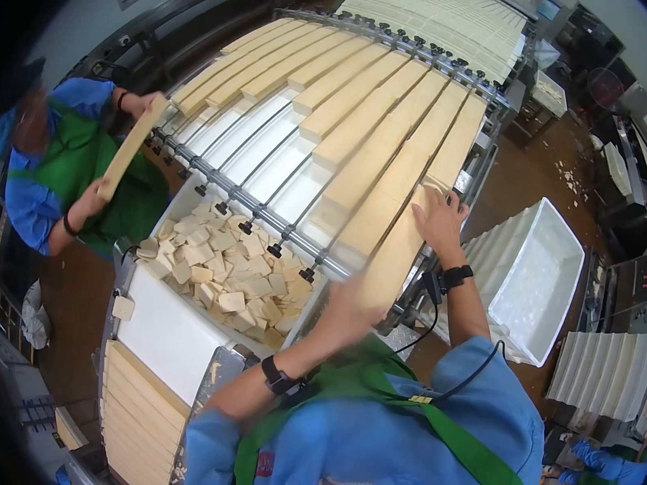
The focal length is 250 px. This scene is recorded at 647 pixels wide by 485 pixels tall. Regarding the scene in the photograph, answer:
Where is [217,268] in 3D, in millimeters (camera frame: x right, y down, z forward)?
(-365, 84, 800)

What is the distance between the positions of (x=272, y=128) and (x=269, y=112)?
0.209 feet

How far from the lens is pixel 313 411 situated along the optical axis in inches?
10.02

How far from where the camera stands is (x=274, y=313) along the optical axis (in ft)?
2.57

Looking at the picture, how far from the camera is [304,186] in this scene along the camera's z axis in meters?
0.62

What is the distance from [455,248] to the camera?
45.0cm

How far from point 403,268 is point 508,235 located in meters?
0.88

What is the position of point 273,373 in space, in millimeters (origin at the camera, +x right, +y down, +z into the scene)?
(-76, 184, 315)

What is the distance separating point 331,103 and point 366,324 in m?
0.63

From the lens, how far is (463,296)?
0.38 meters

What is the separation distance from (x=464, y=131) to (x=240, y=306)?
883mm

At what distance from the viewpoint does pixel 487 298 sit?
74.7 cm

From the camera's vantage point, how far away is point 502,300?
0.82 metres

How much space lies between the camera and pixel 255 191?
63.5 centimetres

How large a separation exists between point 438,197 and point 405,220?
0.309ft

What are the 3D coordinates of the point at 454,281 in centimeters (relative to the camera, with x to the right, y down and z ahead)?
(24.8, 7.4, 42.4)

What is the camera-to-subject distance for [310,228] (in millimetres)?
604

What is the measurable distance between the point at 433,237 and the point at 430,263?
0.449 ft
